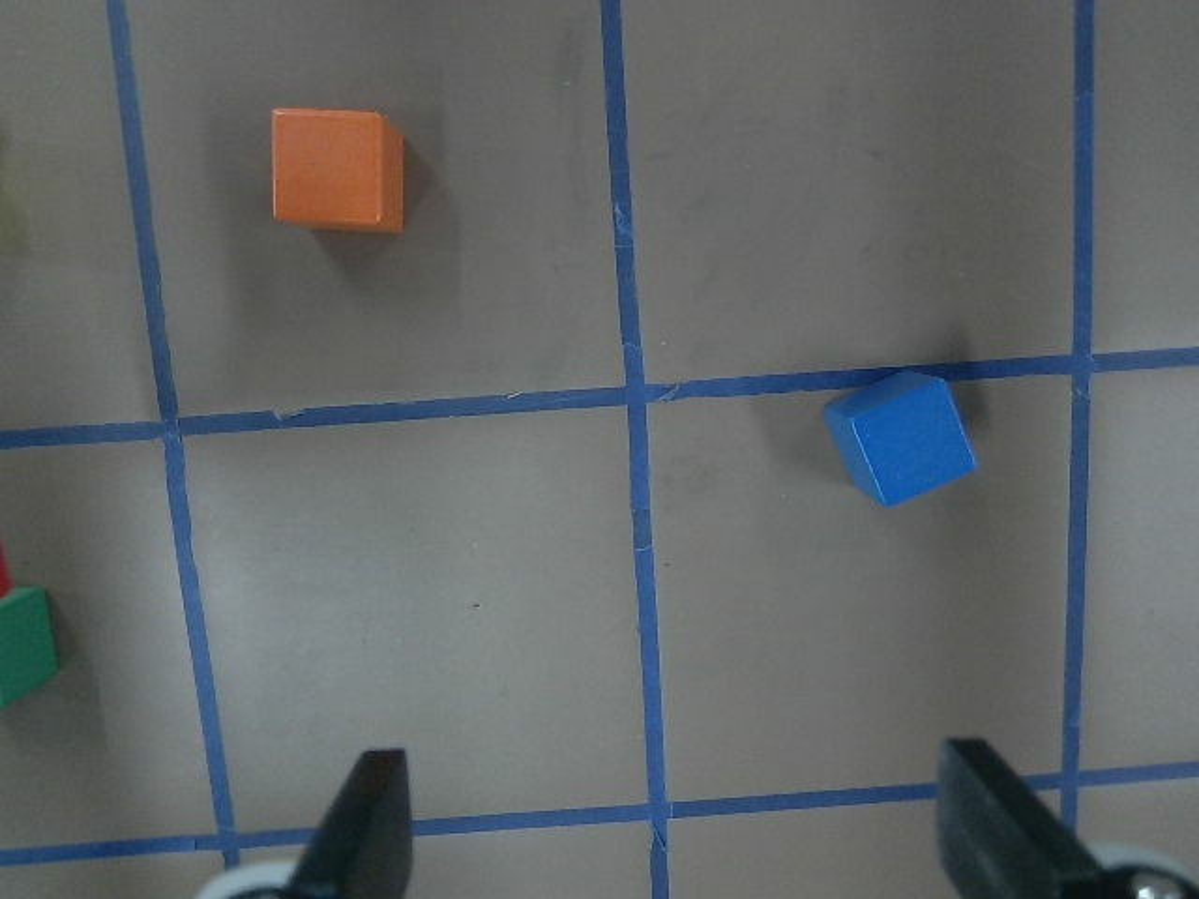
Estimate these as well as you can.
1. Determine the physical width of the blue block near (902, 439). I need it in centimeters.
6 centimeters
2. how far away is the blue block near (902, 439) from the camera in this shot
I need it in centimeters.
41 centimeters
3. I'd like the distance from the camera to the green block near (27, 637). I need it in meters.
0.45 meters
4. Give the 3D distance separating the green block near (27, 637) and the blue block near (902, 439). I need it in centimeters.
46 centimeters
